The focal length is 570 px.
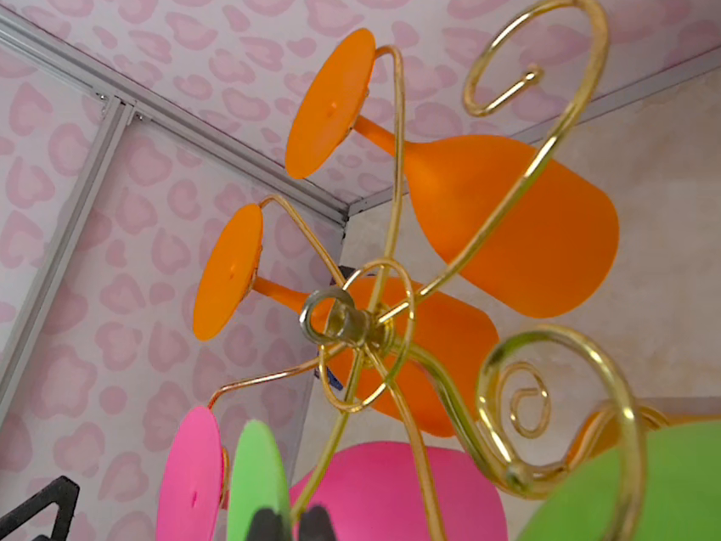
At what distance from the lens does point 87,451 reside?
2.351 feet

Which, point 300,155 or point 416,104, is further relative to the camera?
point 416,104

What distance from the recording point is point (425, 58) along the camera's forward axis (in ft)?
2.068

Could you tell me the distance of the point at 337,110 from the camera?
10.42 inches

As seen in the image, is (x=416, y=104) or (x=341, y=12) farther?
(x=416, y=104)

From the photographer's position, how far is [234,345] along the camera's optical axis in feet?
2.821

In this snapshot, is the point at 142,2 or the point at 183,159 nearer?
the point at 142,2

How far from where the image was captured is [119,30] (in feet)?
2.232

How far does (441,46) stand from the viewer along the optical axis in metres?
0.609

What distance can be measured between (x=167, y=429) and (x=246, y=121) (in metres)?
0.426

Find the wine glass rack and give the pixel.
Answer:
(363, 324)

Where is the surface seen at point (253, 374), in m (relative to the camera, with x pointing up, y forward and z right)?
(-0.148, 0.873, -0.169)

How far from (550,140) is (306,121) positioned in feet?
0.546

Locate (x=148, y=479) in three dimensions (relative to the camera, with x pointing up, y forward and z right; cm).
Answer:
(-26.2, 76.2, -29.0)

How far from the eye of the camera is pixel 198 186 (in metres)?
0.852

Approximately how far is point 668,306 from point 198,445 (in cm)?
38.3

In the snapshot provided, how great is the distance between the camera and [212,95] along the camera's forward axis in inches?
30.29

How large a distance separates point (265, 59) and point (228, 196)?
0.857 ft
